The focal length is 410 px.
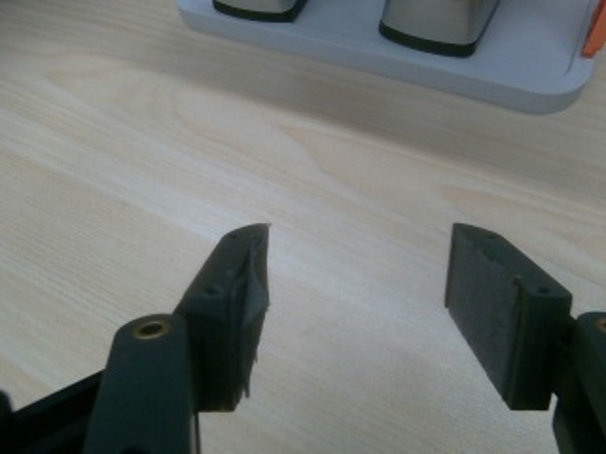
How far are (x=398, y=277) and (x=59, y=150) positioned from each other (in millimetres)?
188

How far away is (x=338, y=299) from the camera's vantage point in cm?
16.2

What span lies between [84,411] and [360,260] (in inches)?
4.73

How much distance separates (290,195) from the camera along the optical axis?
188mm

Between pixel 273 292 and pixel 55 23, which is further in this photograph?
pixel 55 23

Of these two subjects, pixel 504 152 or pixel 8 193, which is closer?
pixel 504 152

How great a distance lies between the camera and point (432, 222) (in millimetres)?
172

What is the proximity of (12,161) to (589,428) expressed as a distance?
0.264 metres

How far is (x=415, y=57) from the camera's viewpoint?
0.203 metres

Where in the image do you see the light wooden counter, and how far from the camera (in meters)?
(110, 171), 0.211 meters

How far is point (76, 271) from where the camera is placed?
0.608ft

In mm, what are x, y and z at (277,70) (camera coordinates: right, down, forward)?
(-14, -86, 228)

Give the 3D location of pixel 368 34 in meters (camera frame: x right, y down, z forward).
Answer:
(0.035, -0.101, 0.214)

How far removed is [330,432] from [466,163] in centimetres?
12.6

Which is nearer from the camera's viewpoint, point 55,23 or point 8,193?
point 8,193

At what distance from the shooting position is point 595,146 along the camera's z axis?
17.8 centimetres

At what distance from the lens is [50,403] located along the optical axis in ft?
0.200

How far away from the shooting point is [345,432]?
13.9 centimetres
